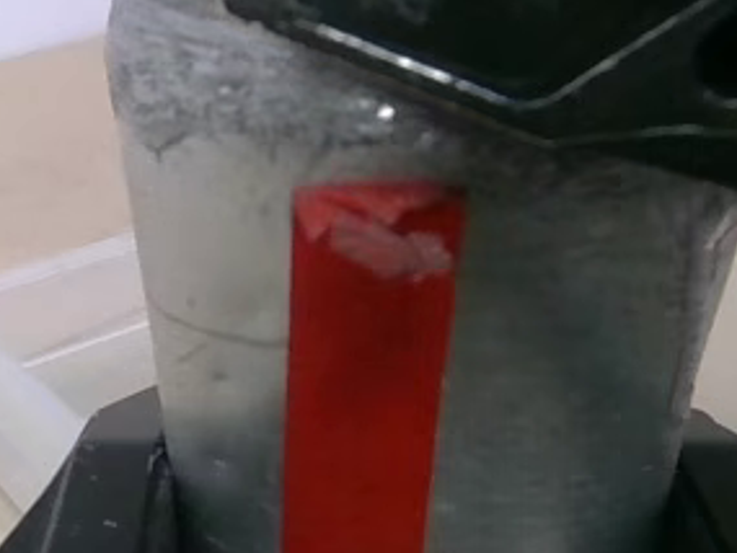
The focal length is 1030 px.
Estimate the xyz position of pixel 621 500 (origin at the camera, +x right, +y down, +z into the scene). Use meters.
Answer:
(0.017, 0.015, 0.070)

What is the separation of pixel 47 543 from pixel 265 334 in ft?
0.07

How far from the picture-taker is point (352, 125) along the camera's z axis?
5.9 cm

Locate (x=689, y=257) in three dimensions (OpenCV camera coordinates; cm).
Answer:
(2.0, -0.1, 6.5)

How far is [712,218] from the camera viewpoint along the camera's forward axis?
0.07 metres

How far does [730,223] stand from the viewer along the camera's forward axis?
0.219 feet

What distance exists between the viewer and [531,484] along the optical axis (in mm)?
66

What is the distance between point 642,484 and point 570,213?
0.02 m

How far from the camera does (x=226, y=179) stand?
0.06 metres

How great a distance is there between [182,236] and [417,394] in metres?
0.02

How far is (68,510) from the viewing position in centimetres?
7.0

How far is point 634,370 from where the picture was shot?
6.6cm

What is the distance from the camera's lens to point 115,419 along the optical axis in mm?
79

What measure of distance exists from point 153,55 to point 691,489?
4.9cm

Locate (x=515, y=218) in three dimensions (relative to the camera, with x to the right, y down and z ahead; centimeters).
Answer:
(0.8, -0.3, 5.9)

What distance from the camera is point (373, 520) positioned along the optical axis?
0.06 m
